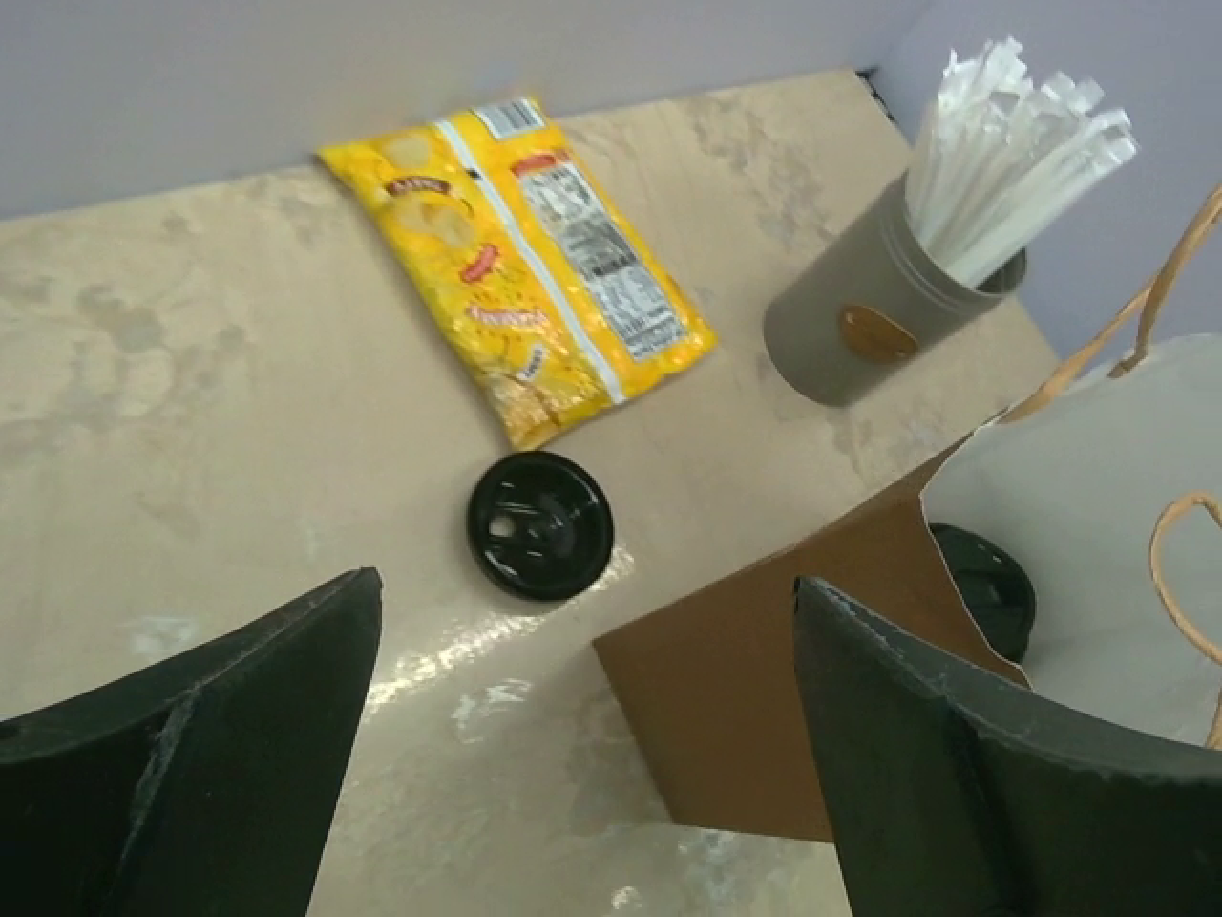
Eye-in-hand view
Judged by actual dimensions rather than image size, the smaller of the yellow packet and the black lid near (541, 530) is the black lid.
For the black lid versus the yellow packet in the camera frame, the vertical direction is down.
